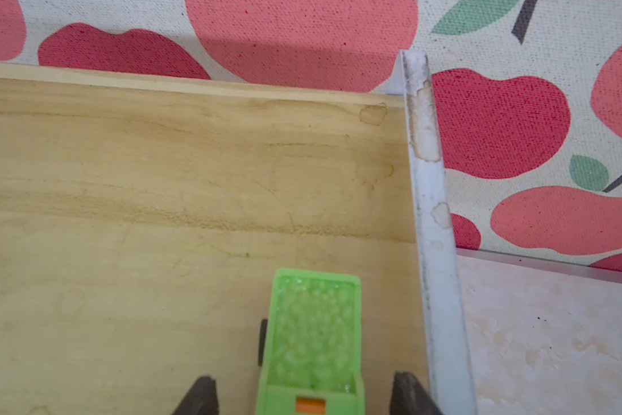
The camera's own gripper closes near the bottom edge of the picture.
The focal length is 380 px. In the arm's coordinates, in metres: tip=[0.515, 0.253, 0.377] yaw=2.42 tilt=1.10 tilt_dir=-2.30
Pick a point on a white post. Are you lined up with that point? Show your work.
White post: at (432, 235)
Going straight down, the gripper lands at: (299, 393)
Gap right in the picture ≈ 0.041 m
Gap up in the picture ≈ 0.039 m
Picture right, in the arm's axes = (cos(yaw), sin(yaw)) = (cos(2.42), sin(2.42)) = (-0.751, 0.661)
Picture up, in the arm's axes = (-sin(yaw), cos(yaw)) = (-0.661, -0.751)
Move = gap right × picture right + gap up × picture up = 0.041 × (-0.751, 0.661) + 0.039 × (-0.661, -0.751) = (-0.057, -0.002) m
Goal = tip + move = (0.515, 0.253) + (-0.057, -0.002) = (0.458, 0.251) m
Distance to move = √((-0.057)² + (-0.002)²) = 0.057 m
Lined up (within 0.02 m)? 0.057 ≥ 0.02, so no
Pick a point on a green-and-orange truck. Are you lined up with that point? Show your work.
Green-and-orange truck: at (310, 354)
Going straight down, the gripper lands at: (299, 393)
Gap right in the picture ≈ 0.003 m
Gap up in the picture ≈ 0.007 m
Picture right, in the arm's axes = (cos(yaw), sin(yaw)) = (cos(2.42), sin(2.42)) = (-0.751, 0.661)
Picture up, in the arm's axes = (-sin(yaw), cos(yaw)) = (-0.661, -0.751)
Move = gap right × picture right + gap up × picture up = 0.003 × (-0.751, 0.661) + 0.007 × (-0.661, -0.751) = (-0.007, -0.003) m
Goal = tip + move = (0.515, 0.253) + (-0.007, -0.003) = (0.508, 0.250) m
Distance to move = √((-0.007)² + (-0.003)²) = 0.008 m
Lined up (within 0.02 m)? 0.008 < 0.02, so yes
